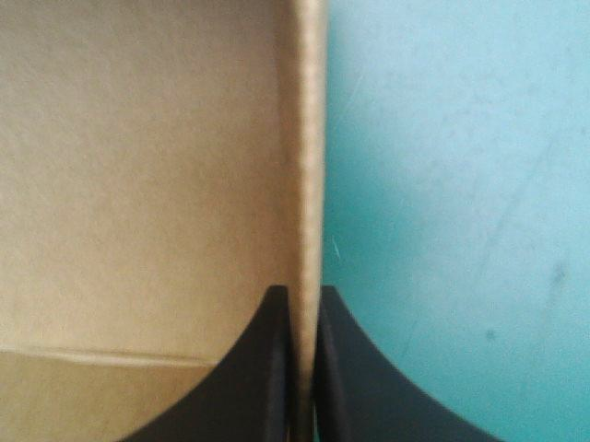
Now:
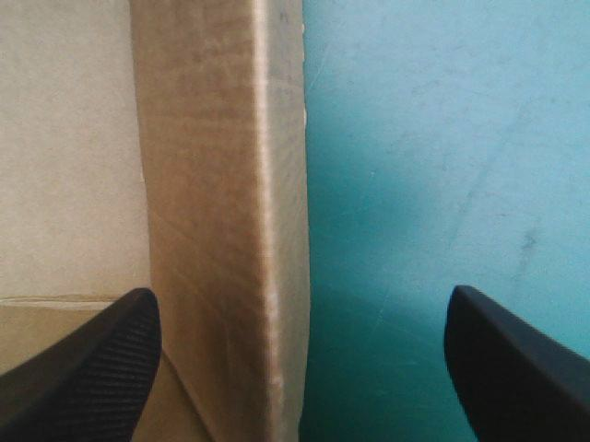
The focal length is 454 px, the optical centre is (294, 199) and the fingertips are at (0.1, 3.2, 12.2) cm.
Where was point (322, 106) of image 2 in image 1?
[353, 133]
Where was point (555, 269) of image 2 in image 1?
[585, 303]
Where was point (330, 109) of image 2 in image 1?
[361, 136]
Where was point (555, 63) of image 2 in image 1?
[585, 94]
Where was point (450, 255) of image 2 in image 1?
[479, 286]
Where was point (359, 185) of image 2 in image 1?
[388, 213]
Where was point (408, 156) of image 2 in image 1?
[438, 185]
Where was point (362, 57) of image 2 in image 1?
[394, 85]
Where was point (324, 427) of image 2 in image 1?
out of view
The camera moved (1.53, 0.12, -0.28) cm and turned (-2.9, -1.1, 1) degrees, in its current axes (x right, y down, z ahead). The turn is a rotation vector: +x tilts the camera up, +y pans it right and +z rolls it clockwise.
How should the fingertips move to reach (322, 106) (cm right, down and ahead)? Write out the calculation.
In image 1: (353, 133)
Lens distortion: small
Corrected for the turn = (353, 133) rotated by (2.9, 1.1, -1) degrees = (361, 108)
Parallax in x = 361 − 322 = 39 px
Pixels from centre = 361 − 294 = 67 px
Depth = (focal length × move right − pixels from centre × move ahead) ÷ parallax = (454 × 1.53 − 67 × (-0.28)) ÷ 39 = (694.62 − (-18.76)) ÷ 39 = 713.38 ÷ 39 = 18.3 cm
Right of the camera = (x − centre x) × depth ÷ focal length = (322 − 294) × 18.3 ÷ 454 = 1.1 cm
Down from the camera = (y − centre y) × depth ÷ focal length = (106 − 199) × 18.3 ÷ 454 = -3.7 cm
Offset = (right, down, depth) − fingertips = (1.1, -3.7, 18.3) − (0.1, 3.2, 12.2) = (1.0, -6.9, 6.1) cm
Between the fingers? no
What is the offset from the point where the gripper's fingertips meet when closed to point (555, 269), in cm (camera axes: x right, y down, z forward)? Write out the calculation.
In image 1: (585, 303)
Lens distortion: small
Corrected for the turn = (585, 303) rotated by (2.9, 1.1, -1) degrees = (596, 275)
Parallax in x = 596 − 555 = 41 px
Pixels from centre = 596 − 294 = 302 px
Depth = (focal length × move right − pixels from centre × move ahead) ÷ parallax = (454 × 1.53 − 302 × (-0.28)) ÷ 41 = (694.62 − (-84.56)) ÷ 41 = 779.18 ÷ 41 = 19.0 cm
Right of the camera = (x − centre x) × depth ÷ focal length = (555 − 294) × 19.0 ÷ 454 = 10.9 cm
Down from the camera = (y − centre y) × depth ÷ focal length = (269 − 199) × 19.0 ÷ 454 = 2.9 cm
Offset = (right, down, depth) − fingertips = (10.9, 2.9, 19.0) − (0.1, 3.2, 12.2) = (10.8, -0.3, 6.8) cm
Between the fingers? no
